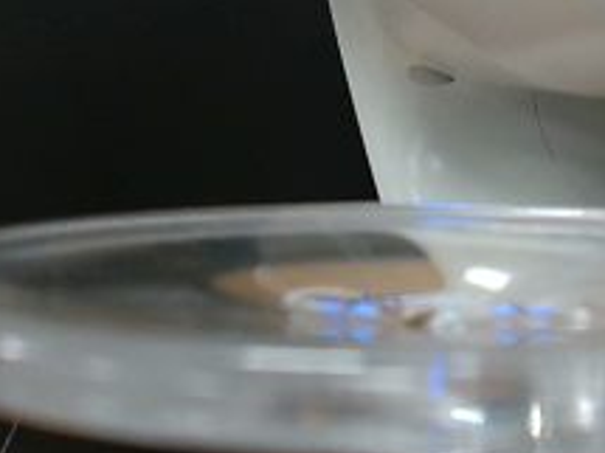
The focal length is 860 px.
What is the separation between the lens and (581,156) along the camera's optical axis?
11.29 inches

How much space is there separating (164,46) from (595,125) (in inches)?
14.17

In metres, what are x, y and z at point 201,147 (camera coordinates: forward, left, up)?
(0.593, 0.069, 0.054)

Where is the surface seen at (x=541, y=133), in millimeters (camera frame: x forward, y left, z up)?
(286, -81, 31)

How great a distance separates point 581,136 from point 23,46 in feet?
1.382

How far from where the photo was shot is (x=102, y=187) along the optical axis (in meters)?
0.604

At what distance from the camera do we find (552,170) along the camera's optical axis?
0.286 m

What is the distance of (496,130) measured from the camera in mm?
286

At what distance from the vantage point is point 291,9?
1.863ft

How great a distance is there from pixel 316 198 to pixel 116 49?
0.549 ft

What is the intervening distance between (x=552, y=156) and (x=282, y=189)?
0.323 meters

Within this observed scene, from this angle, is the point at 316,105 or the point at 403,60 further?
the point at 316,105

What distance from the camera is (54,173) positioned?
60.5cm

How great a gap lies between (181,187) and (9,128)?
0.123 metres

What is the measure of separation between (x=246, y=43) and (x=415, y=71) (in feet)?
0.993

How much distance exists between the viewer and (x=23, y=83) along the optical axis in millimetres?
594

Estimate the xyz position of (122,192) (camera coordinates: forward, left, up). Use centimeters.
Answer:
(60.4, 12.4, 2.4)

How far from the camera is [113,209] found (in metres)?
0.607

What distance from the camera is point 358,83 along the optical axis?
306mm
